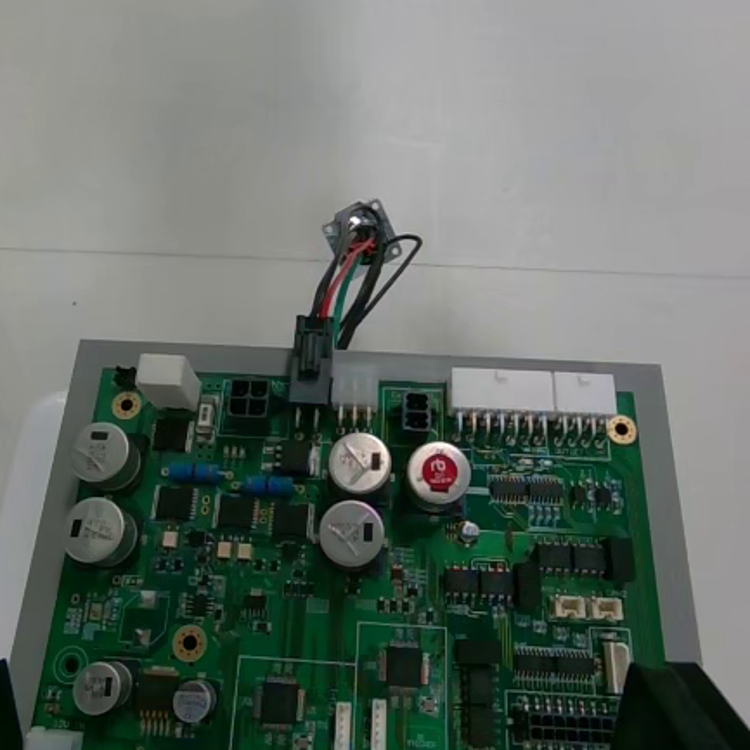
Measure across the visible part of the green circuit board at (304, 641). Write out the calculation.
Real size ≈ 17.4 cm
Edge pixels: (50, 629), (662, 659)
Size in the image = √((662 - 50)² + (659 - 629)²) = 613 px
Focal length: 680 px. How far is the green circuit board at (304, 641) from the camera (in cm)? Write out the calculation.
Distance from the camera = focal length × real size / size in the image = 680 × 17.4 / 613 = 19.3 cm
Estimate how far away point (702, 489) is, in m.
0.34
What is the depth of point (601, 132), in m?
0.44
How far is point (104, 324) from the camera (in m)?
0.39
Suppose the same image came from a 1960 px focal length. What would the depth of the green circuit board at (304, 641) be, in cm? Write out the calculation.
Distance from the camera = focal length × real size / size in the image = 1960 × 17.4 / 613 = 55.6 cm
